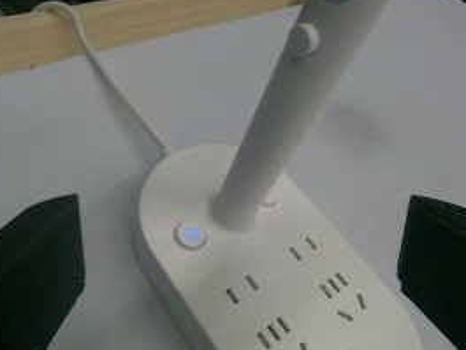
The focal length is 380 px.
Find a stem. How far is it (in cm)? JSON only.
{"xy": [282, 109], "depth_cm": 13.7}
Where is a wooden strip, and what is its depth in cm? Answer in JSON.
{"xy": [9, 37], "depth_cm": 32.1}
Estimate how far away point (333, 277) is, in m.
0.200
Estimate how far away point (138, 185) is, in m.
0.243
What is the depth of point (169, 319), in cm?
20.0
